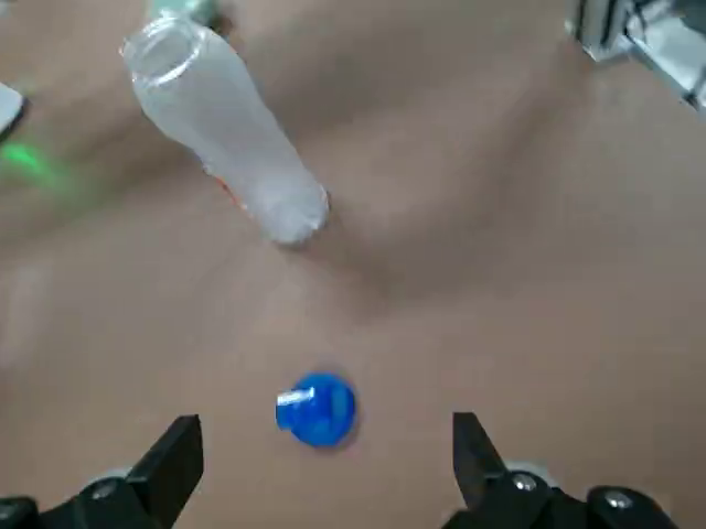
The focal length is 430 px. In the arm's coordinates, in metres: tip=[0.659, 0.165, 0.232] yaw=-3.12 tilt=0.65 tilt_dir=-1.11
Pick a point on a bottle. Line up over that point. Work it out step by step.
Bottle: pixel (192, 83)
Where the gripper would land: (430, 450)
Offset right in the picture: about -0.100 m
Offset up in the picture: about 0.208 m
Picture right, in the arm's axes = (cos(yaw), sin(yaw)) = (cos(-3.12), sin(-3.12)) = (-1.000, -0.022)
Picture up, in the arm's axes = (-sin(yaw), cos(yaw)) = (0.022, -1.000)
Move = offset right * picture right + offset up * picture up = -0.100 * (-1.000, -0.022) + 0.208 * (0.022, -1.000) = (0.105, -0.206) m
Target = tip + move = (0.659, 0.165) + (0.105, -0.206) = (0.764, -0.041) m
Length of the move = sqrt(0.105^2 + (-0.206)^2) = 0.231 m
Lined up already (within 0.02 m)? 0.231 >= 0.02, so no
